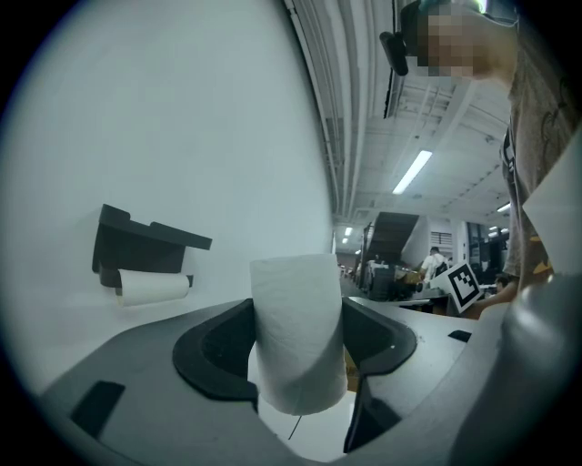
> Which is more close to camera, the spot at pixel column 328, row 183 or the white toilet paper roll located at column 299, row 341?
The white toilet paper roll located at column 299, row 341.
> Is the distance from the camera to the spot at pixel column 355, row 164 smaller than the distance from the camera to the spot at pixel column 370, row 316? Return a boolean.
False
> Is the distance from the camera to the spot at pixel column 196, row 240 smaller than the distance from the camera to the spot at pixel column 365, row 238? Return a boolean.
True
> Tell me the distance between the spot at pixel column 196, row 240 and the white toilet paper roll located at column 299, row 341. Round it. Don't use digits.
Twenty-one centimetres.
> which one closer to camera, the spot at pixel column 396, row 190 or the spot at pixel column 177, row 256?
The spot at pixel column 177, row 256.
> I'm wondering how far the spot at pixel column 328, row 183 is from the spot at pixel column 177, row 256. Round it. Don't use digits.
Two hundred seventy-one centimetres.
> What's the straight distance from the spot at pixel column 355, row 164 over to the spot at pixel column 370, row 316? Round it. Don't use digits.
Two hundred thirty-two centimetres.
